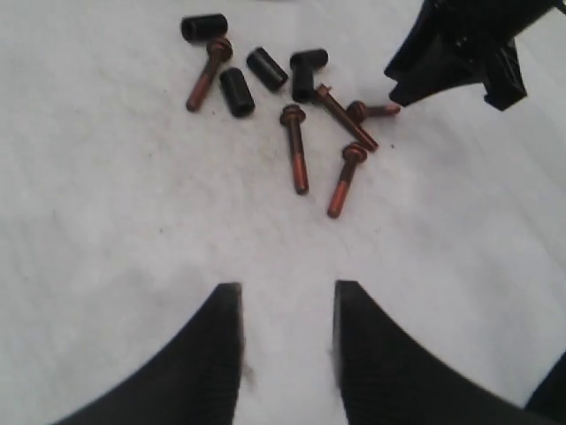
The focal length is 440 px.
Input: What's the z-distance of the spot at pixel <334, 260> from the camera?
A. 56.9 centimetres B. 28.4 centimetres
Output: B
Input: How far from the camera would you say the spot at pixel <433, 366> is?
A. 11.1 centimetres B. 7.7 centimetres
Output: B
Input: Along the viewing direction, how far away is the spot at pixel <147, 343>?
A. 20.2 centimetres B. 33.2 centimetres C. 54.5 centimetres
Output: A
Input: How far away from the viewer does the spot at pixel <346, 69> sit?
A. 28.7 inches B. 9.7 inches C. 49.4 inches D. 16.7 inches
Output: D
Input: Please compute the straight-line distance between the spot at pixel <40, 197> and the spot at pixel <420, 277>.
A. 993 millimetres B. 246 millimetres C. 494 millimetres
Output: B
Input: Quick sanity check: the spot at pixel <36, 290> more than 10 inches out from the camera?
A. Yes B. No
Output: B
